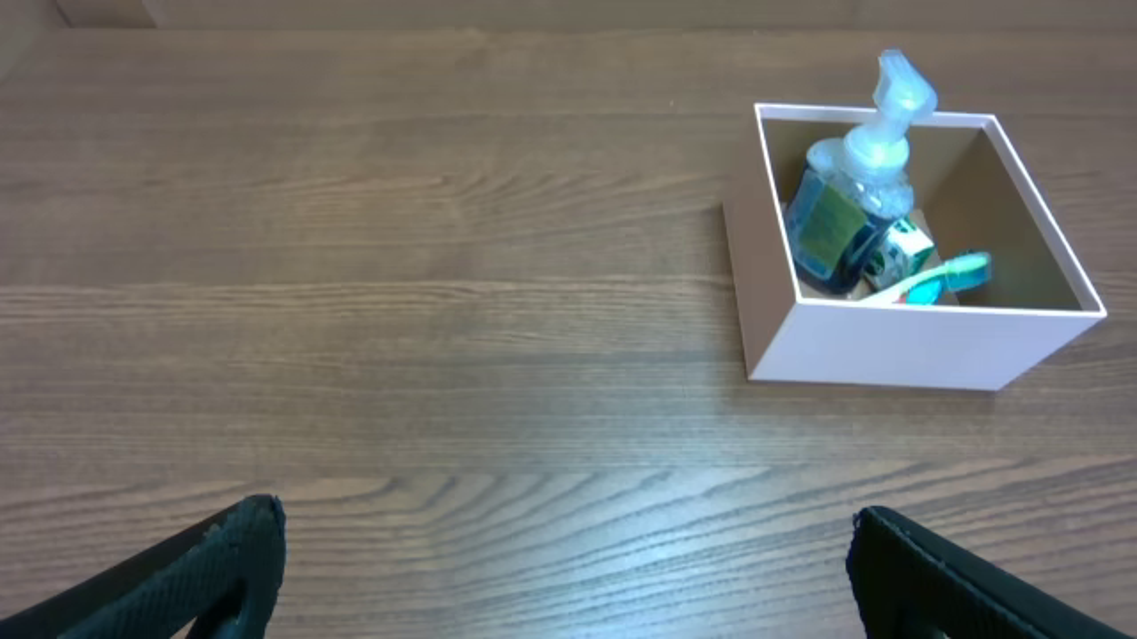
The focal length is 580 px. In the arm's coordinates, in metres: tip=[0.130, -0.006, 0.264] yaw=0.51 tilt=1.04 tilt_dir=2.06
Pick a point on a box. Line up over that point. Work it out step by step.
Box: at (819, 338)
Spot straight below the gripper: below the image
Offset right in the image ≈ 0.169 m
Offset up in the image ≈ 0.170 m
Image right, in the arm's axes = (cos(yaw), sin(yaw)) = (cos(0.51), sin(0.51)) = (0.873, 0.488)
Image up, in the arm's axes = (-sin(yaw), cos(yaw)) = (-0.488, 0.873)
Move = offset right × image right + offset up × image up = 0.169 × (0.873, 0.488) + 0.170 × (-0.488, 0.873) = (0.065, 0.231) m
Target = tip + move = (0.130, -0.006) + (0.065, 0.231) = (0.195, 0.225) m
Length of the move = √(0.065² + 0.231²) = 0.240 m
Lined up before moving (within 0.02 m)? 0.240 ≥ 0.02, so no
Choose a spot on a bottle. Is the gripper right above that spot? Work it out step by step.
Bottle: at (855, 196)
Spot straight below the gripper: below the image
Offset right in the image ≈ 0.201 m
Offset up in the image ≈ 0.263 m
Image right, in the arm's axes = (cos(yaw), sin(yaw)) = (cos(0.51), sin(0.51)) = (0.873, 0.488)
Image up, in the arm's axes = (-sin(yaw), cos(yaw)) = (-0.488, 0.873)
Move = offset right × image right + offset up × image up = 0.201 × (0.873, 0.488) + 0.263 × (-0.488, 0.873) = (0.047, 0.328) m
Target = tip + move = (0.130, -0.006) + (0.047, 0.328) = (0.177, 0.322) m
Length of the move = √(0.047² + 0.328²) = 0.331 m
Lined up (within 0.02 m)? 0.331 ≥ 0.02, so no
